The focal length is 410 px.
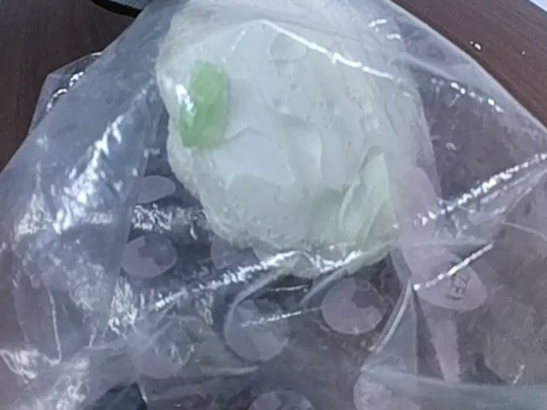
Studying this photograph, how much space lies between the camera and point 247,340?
15.0cm

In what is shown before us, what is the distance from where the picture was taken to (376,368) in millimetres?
147

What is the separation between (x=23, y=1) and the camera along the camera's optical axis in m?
0.360

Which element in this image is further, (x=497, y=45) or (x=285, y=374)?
(x=497, y=45)

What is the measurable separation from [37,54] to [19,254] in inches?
8.07

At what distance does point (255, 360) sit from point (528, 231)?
14.6cm

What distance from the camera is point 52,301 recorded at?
0.155m

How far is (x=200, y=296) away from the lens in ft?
0.516

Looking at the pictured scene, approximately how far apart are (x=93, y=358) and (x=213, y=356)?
4.8 cm

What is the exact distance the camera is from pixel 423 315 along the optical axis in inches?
6.21

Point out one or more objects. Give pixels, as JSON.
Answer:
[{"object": "film", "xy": [483, 218]}, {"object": "white toy", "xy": [279, 158]}]

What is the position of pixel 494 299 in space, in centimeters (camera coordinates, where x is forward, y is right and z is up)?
(16.0, 9.7, -4.4)

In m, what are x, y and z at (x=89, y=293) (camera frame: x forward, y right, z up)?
(0.157, -0.077, -0.038)

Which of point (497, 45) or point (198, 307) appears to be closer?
point (198, 307)

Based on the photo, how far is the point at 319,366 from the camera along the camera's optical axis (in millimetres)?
147

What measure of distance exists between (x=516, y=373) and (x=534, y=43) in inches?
12.09

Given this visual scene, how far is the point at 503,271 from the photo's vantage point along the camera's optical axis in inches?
6.56
